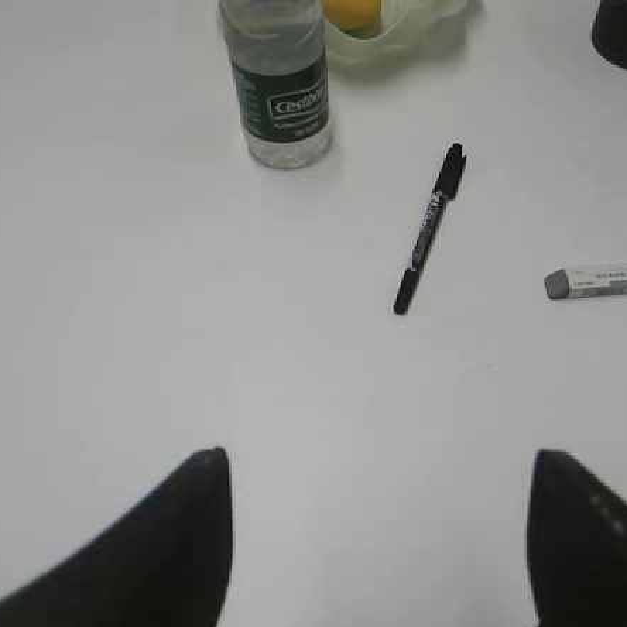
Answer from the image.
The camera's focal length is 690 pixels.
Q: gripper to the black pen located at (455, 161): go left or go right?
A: right
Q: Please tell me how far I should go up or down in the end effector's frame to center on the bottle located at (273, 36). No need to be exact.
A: 8 centimeters up
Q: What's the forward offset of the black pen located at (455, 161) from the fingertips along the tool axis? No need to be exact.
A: 37 centimeters
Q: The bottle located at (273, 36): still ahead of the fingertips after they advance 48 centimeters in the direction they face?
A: no
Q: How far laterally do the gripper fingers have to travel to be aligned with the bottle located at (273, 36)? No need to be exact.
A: 5 centimeters to the left
